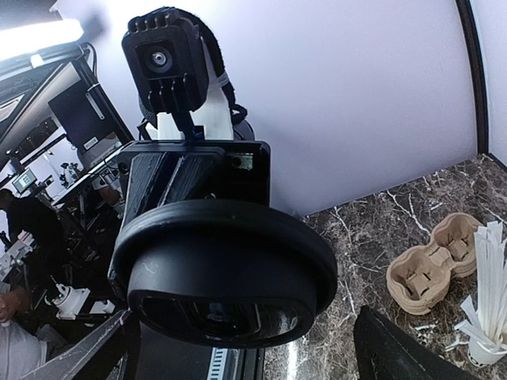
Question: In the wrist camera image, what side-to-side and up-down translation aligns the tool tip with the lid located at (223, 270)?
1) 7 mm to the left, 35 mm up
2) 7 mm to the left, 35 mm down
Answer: 1) 7 mm to the left, 35 mm up

